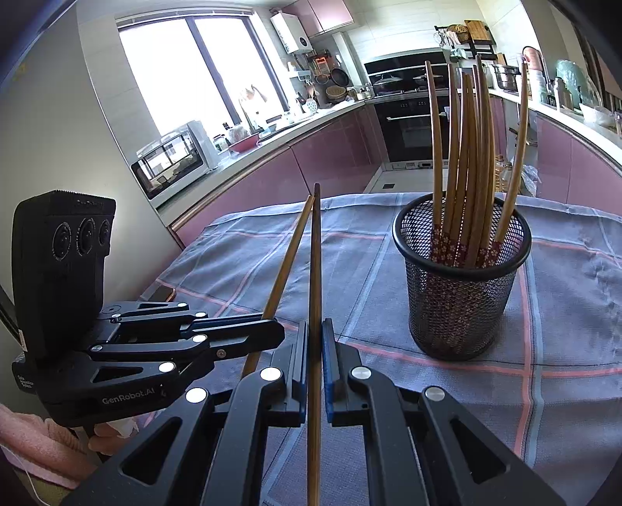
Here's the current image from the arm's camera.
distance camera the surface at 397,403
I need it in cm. 6.2
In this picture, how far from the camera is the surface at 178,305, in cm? 15.0
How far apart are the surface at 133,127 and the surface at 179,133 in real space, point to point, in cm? 47.8
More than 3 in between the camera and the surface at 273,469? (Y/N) Y
